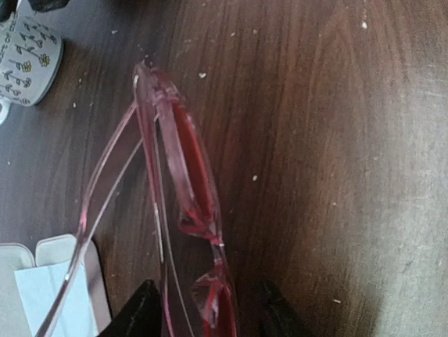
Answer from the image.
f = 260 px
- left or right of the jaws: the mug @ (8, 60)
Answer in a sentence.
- Relative to my fingers, the mug @ (8, 60) is on my left.
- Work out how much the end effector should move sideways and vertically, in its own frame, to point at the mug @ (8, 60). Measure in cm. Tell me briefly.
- It's 17 cm to the left and 9 cm up.
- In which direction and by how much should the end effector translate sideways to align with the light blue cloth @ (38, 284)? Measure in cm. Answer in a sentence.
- To be in line with the light blue cloth @ (38, 284), the fingertips should slide 13 cm to the left.
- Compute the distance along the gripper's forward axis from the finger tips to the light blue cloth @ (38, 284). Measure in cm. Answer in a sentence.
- Moving straight along its axis, the tool tip reaches the level of the light blue cloth @ (38, 284) after 4 cm.
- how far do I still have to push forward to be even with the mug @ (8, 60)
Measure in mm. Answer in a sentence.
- Measured along the approach axis, the fingertips are short of the mug @ (8, 60) by 127 mm.
